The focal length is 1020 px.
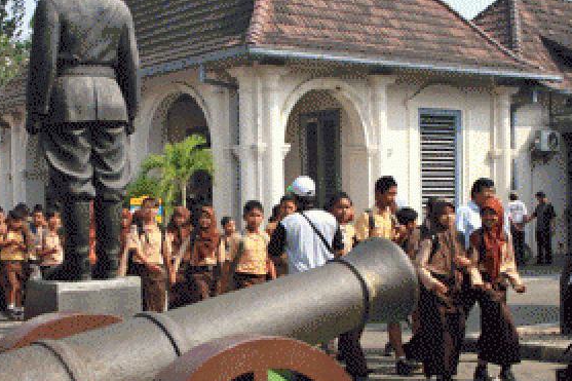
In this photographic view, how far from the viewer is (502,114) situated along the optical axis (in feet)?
73.8

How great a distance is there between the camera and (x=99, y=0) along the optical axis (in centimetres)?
718

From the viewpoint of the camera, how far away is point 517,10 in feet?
90.2

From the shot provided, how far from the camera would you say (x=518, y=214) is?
68.8 feet

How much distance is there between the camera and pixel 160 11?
21.6 meters

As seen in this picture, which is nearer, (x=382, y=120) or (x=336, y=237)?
(x=336, y=237)

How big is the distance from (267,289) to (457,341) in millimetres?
5440

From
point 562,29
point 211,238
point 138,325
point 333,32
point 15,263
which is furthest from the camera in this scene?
point 562,29

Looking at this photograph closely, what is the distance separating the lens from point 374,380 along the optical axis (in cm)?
937

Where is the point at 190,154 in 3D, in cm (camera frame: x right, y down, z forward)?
(-171, -64, 1835)

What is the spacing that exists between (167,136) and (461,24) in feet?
23.2

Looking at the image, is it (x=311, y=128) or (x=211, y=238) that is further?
(x=311, y=128)

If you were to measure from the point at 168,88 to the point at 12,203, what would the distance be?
23.7 feet

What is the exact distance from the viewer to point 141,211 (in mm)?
12244

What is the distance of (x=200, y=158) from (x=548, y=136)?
960 cm

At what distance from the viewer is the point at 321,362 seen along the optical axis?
10.7ft

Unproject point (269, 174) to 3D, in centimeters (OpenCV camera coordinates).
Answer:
(-30, -29, 1853)

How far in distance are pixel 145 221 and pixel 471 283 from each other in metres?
4.80

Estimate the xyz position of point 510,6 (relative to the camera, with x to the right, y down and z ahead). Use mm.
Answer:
(6026, -4899, 27647)

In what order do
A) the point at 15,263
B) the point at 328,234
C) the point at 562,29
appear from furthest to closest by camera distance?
the point at 562,29 > the point at 15,263 > the point at 328,234

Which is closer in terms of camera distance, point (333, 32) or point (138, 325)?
point (138, 325)

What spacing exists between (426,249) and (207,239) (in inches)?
130

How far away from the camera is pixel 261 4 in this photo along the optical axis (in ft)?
61.6
